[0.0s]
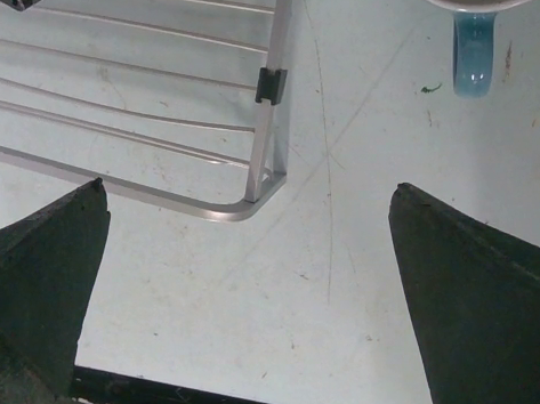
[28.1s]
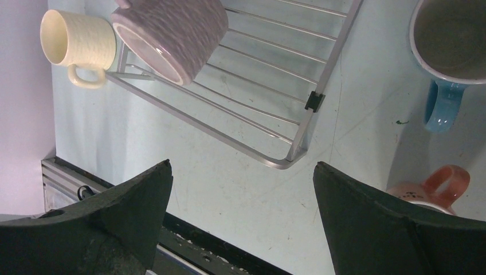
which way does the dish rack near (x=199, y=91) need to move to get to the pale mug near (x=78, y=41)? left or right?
Left
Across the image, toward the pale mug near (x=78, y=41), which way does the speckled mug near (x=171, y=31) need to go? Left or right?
Left
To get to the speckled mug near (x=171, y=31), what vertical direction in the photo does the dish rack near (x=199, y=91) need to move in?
Up
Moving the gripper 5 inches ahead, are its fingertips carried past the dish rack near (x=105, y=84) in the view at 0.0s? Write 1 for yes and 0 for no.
0
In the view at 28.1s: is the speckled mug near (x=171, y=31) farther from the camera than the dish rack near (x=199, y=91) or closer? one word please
Closer
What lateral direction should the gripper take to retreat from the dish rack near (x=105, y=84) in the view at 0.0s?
Right
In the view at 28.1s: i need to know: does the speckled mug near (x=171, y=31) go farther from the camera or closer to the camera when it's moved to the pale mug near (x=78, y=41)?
Farther
